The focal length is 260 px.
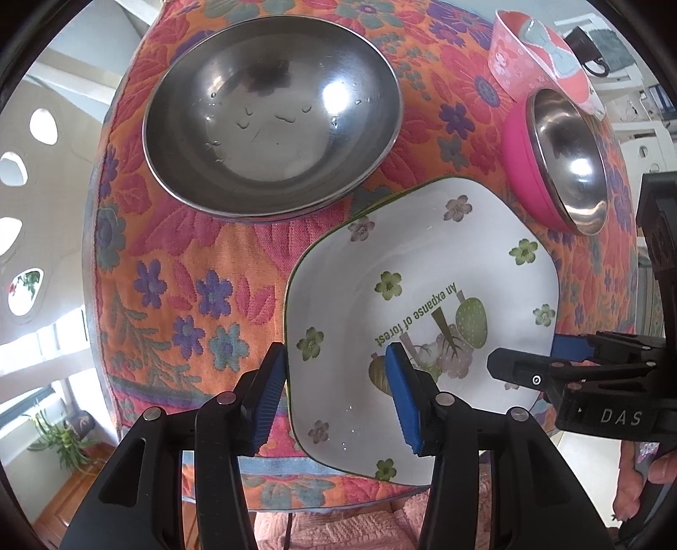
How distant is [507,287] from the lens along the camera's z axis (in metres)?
0.117

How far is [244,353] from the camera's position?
0.147 metres

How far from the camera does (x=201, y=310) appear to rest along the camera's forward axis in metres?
0.142

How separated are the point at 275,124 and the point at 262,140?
0.043ft

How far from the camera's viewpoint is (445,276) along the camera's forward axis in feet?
0.394

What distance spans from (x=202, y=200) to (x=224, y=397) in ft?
0.237

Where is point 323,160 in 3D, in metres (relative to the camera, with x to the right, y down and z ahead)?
(-0.006, -0.065, 0.129)

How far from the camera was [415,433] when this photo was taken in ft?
0.209

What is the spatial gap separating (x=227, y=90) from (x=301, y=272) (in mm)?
116

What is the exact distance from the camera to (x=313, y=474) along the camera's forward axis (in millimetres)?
162

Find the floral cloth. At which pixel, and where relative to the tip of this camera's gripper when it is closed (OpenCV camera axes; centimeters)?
[178,275], offset (-9.5, -3.8, 0.8)

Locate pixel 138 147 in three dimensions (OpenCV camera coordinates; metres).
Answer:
(-0.138, -0.094, 0.125)

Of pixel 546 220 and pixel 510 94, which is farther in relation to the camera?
pixel 510 94

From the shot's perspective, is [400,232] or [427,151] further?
[427,151]

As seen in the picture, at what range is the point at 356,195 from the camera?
149 millimetres

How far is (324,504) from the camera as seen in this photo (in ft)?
0.549

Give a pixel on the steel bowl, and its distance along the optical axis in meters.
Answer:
(271,114), 0.129 meters

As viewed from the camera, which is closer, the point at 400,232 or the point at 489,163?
the point at 400,232

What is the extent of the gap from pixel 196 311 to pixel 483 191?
0.555 ft

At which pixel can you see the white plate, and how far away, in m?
(423, 275), 0.119 m
